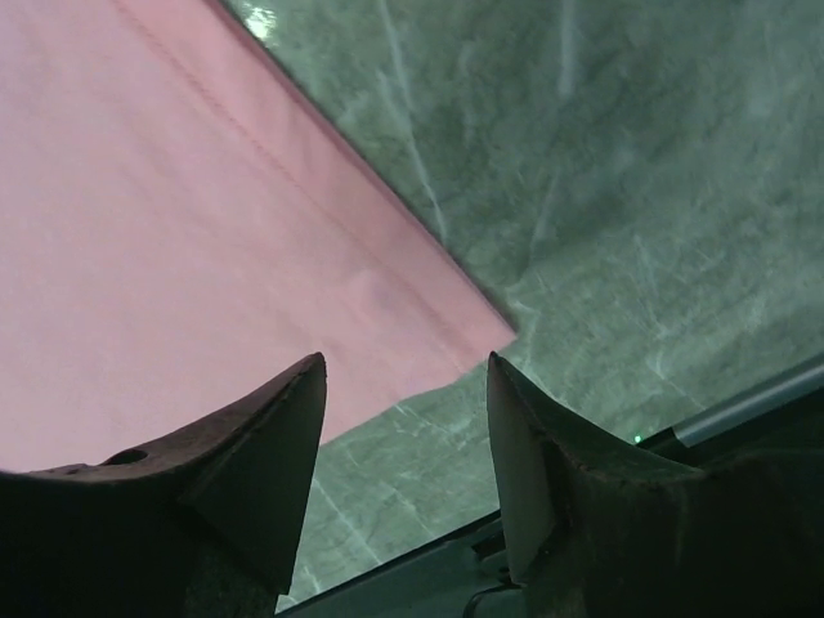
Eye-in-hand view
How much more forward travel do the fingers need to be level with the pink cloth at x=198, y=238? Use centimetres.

4.1 cm

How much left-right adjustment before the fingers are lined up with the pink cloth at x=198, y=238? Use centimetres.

6.8 cm left

